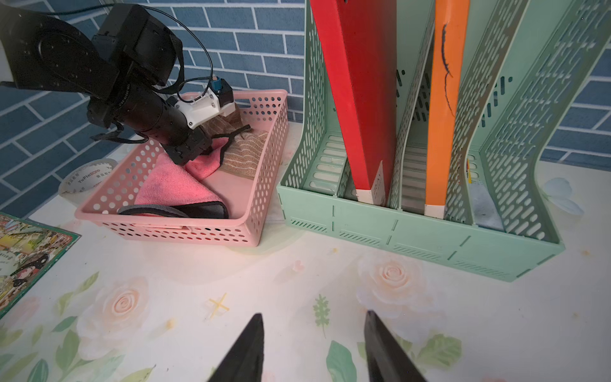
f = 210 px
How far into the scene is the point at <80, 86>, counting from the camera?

Approx. 22.8 cm.

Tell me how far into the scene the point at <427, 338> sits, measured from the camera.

Approx. 25.6 cm.

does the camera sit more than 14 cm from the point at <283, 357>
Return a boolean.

True

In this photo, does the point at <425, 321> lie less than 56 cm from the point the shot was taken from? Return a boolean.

True

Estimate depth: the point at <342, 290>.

Approx. 29.5 cm.

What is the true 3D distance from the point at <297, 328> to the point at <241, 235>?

Approx. 13.9 cm.

